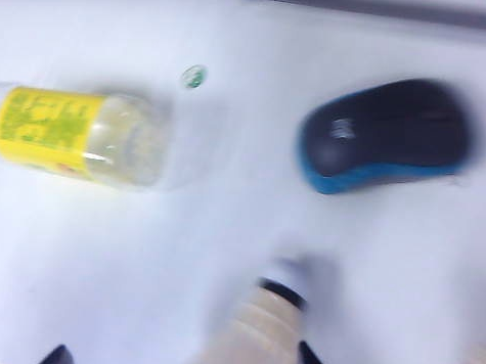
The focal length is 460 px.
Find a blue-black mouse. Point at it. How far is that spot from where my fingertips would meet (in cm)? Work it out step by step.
Where the fingertips would meet: pixel (187, 349), depth ≈ 9.6 cm
Blue-black mouse: pixel (403, 129), depth ≈ 24.6 cm
Ahead = object depth − fingertip depth = 24.6 − 9.6 = 15.0 cm
Right of the fingertips ≈ 10.0 cm
Down from the fingertips ≈ -5.8 cm
Total distance = √(ahead² + right² + down²) = √(15.0² + 10.0² + (-5.8)²) = 18.9 cm
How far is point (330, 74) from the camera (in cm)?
31.2
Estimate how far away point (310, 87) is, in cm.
31.4
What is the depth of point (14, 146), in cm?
31.9
